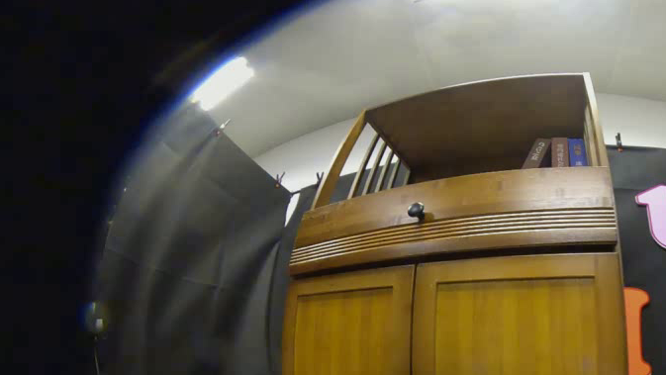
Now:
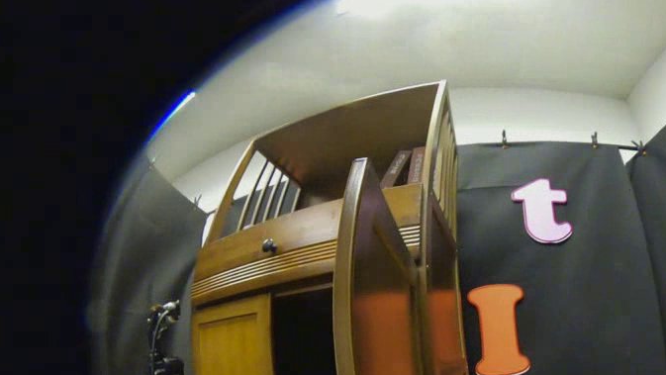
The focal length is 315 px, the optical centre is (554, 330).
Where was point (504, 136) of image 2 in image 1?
[618, 139]
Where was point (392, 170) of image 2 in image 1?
[533, 157]
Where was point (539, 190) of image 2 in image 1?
[661, 196]
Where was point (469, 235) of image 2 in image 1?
hidden
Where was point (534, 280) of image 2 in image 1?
[659, 286]
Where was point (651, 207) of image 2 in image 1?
out of view
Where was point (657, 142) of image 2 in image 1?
out of view
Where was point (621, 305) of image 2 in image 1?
out of view
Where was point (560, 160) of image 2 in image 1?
out of view
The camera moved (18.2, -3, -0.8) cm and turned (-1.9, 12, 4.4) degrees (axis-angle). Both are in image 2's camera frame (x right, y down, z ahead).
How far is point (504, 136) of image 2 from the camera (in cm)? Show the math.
Match in image 1: (618, 139)
Lens distortion: too large to triangulate
Estimated depth ≈ 110.0 cm
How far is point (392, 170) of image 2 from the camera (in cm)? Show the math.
Match in image 1: (533, 157)
Lens distortion: too large to triangulate
Estimated depth ≈ 62.6 cm
